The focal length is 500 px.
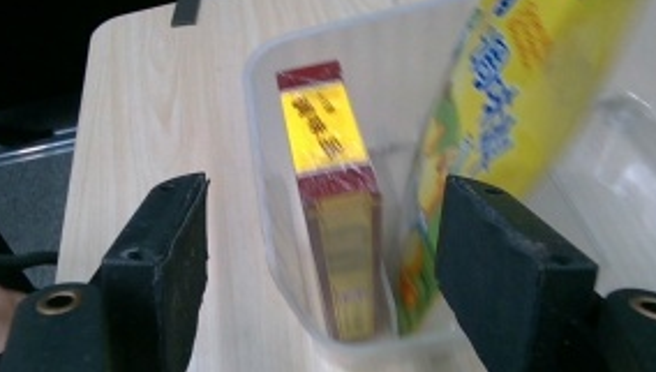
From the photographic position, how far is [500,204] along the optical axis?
0.302 feet

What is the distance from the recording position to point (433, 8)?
0.251 meters

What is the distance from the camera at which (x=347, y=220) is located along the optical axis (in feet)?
0.517

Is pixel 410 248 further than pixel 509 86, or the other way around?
pixel 410 248

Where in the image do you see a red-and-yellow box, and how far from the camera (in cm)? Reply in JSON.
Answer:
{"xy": [336, 209], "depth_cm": 15.1}

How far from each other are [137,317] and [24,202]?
4.271ft

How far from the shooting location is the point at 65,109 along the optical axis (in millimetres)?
1123

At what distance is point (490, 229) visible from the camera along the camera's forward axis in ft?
0.286

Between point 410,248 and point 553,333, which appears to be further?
point 410,248

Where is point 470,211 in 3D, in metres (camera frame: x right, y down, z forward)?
(0.025, 0.005, 0.094)

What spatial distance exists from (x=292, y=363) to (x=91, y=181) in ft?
0.602

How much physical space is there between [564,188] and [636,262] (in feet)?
0.164

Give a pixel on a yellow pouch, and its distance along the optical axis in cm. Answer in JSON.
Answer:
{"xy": [500, 70], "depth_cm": 17.2}

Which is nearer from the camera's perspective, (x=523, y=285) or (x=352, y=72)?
(x=523, y=285)

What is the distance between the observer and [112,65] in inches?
15.27

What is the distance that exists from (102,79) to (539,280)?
38.2 centimetres

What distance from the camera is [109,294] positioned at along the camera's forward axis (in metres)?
0.068

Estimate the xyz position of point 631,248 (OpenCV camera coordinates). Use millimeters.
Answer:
(151, 31, 269)

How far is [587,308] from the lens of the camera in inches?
2.96
